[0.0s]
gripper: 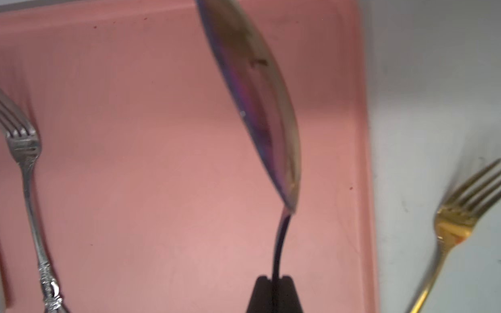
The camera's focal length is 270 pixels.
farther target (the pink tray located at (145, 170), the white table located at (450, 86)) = the pink tray
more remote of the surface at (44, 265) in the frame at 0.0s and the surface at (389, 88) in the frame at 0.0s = the surface at (44, 265) in the frame at 0.0s
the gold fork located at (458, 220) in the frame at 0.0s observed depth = 182 millimeters
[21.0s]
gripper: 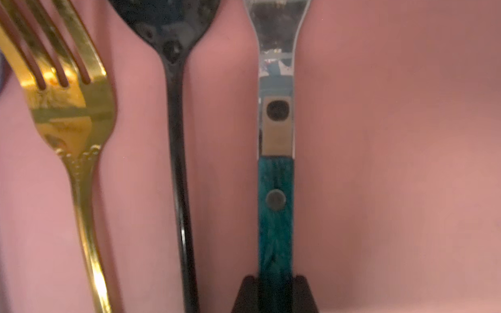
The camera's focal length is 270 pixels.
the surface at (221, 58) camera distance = 88 millimeters
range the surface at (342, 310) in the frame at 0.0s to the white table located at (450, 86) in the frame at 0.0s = 170 millimeters
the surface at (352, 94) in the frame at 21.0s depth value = 88 millimeters
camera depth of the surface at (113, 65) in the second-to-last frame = 207 millimeters
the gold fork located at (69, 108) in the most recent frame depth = 91 millimeters
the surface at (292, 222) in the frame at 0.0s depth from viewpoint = 201 millimeters
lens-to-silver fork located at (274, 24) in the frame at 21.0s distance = 81 millimeters
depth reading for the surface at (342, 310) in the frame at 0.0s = 205 millimeters
